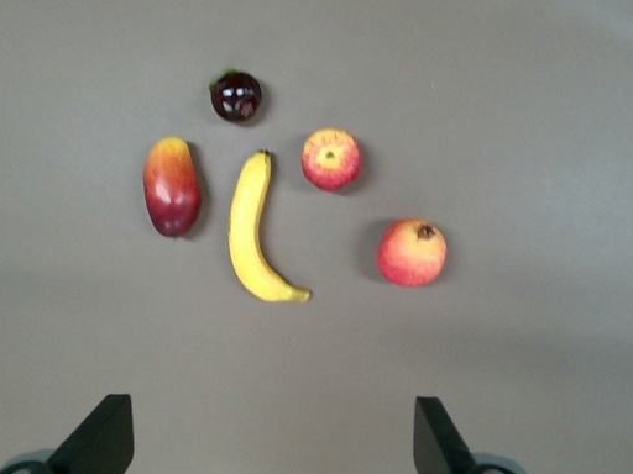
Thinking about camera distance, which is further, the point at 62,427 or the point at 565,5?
the point at 62,427

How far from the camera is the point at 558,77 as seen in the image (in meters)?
0.57

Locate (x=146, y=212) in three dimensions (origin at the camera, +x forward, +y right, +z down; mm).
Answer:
(619, -222, -31)

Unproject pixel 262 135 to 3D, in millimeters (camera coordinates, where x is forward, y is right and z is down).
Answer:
(601, -68, -128)

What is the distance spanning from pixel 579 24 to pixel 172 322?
24.34 inches

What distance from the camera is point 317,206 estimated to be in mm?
602

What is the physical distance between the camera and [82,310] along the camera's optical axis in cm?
63.5

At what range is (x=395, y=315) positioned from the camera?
602 millimetres

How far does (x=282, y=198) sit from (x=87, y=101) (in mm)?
286

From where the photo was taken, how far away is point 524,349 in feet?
1.94

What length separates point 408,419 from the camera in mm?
609

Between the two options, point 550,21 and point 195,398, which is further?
point 195,398

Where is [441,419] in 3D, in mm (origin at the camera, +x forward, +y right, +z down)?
(134, 35, 51)

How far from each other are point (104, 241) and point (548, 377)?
59.1 cm

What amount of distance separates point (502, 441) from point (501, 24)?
0.51 metres

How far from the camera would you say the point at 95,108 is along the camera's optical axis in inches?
24.17

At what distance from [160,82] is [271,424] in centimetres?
46.6

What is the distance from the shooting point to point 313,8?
0.59 m

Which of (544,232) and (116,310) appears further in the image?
(116,310)

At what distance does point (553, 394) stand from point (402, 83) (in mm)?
424

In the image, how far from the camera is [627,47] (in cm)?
56.3
